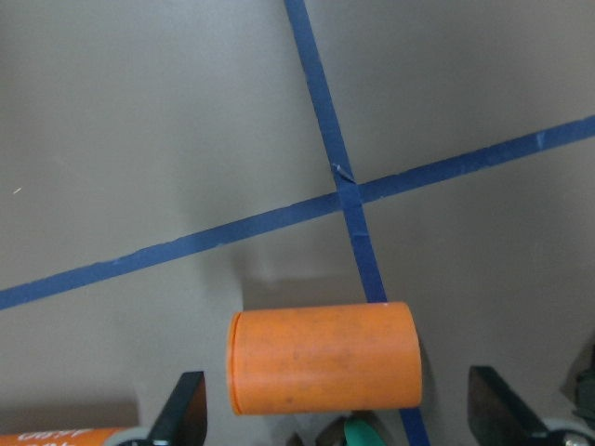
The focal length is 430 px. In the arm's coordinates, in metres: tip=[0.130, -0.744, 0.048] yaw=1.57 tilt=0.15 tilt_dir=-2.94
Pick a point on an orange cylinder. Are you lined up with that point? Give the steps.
Orange cylinder: at (324, 358)
Spot straight below the gripper: (331, 363)
Offset right in the image ≈ -0.003 m
Offset up in the image ≈ 0.002 m
Image right, in the arm's axes = (cos(yaw), sin(yaw)) = (cos(1.57), sin(1.57)) = (0.001, 1.000)
Image up, in the arm's axes = (-sin(yaw), cos(yaw)) = (-1.000, 0.001)
Move = offset right · image right + offset up · image up = -0.003 · (0.001, 1.000) + 0.002 · (-1.000, 0.001) = (-0.002, -0.003) m
Target = tip + move = (0.130, -0.744) + (-0.002, -0.003) = (0.128, -0.747) m
Distance to move = √((-0.002)² + (-0.003)²) = 0.004 m
Lined up (within 0.02 m)? 0.004 < 0.02, so yes
